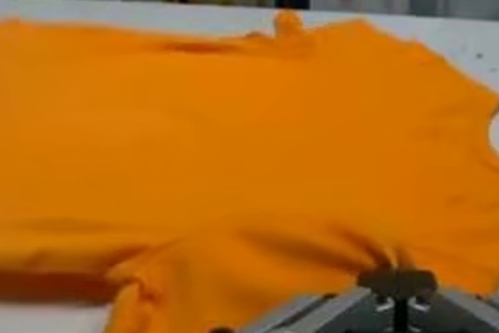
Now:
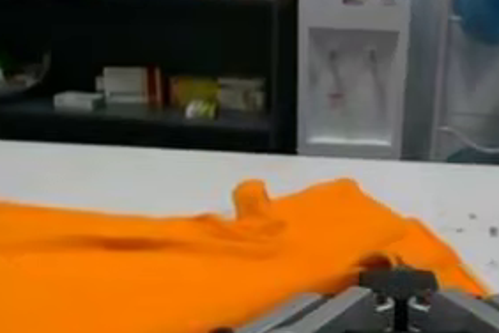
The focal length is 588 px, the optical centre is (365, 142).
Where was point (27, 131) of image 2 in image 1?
hidden
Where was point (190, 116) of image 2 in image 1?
hidden
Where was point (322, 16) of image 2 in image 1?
out of view
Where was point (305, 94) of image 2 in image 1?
out of view
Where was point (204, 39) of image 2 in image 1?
out of view
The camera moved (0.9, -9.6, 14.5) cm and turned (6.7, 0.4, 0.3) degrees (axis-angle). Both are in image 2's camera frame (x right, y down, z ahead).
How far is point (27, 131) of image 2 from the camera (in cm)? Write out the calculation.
Same point in image 1: hidden, so can't triangulate
Depth ~ 199.9 cm
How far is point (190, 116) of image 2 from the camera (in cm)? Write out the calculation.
Same point in image 1: hidden, so can't triangulate
Depth ~ 174.9 cm
